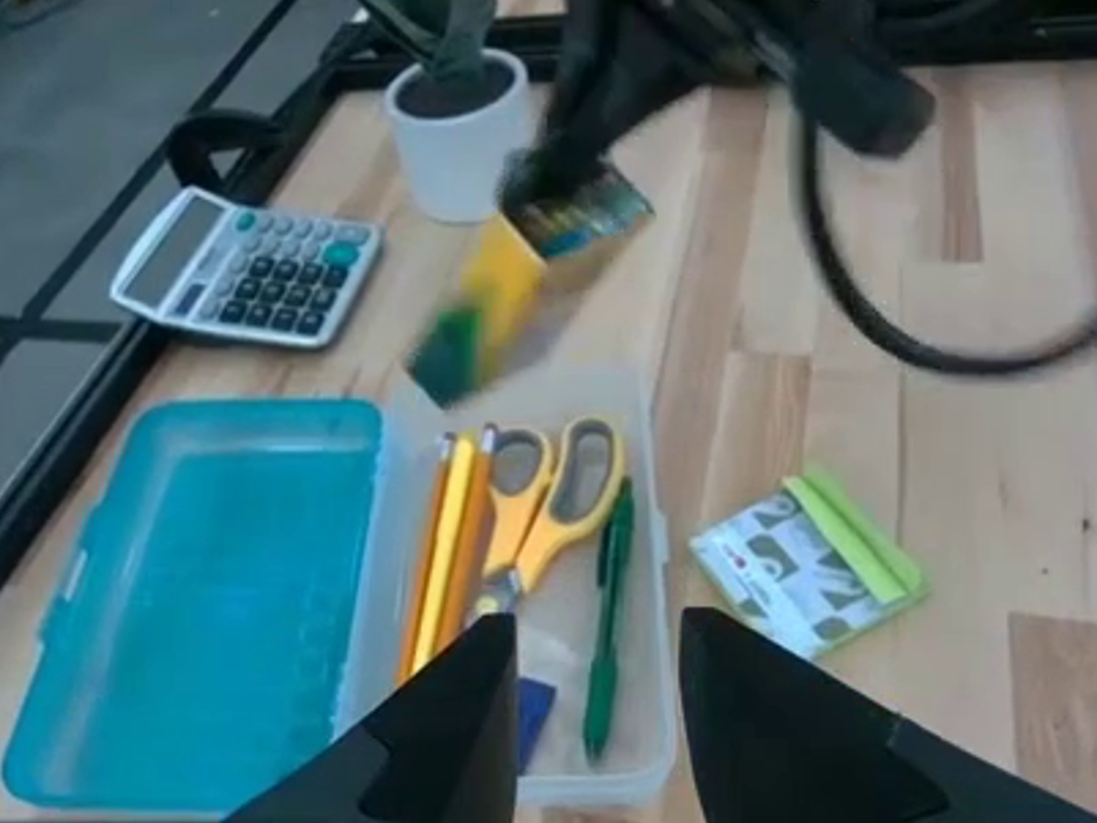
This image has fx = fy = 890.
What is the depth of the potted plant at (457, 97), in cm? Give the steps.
Physical span ≈ 9.3 cm
Opposite edges: (389, 115), (527, 80)
Span in the image = √((527 - 389)² + (115 - 80)²) = 142 px
Distance = focal length · physical span / span in the image = 890 · 9.3 / 142 = 58.3 cm
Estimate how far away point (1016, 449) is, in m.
0.420
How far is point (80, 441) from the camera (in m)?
0.524
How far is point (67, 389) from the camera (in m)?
2.138
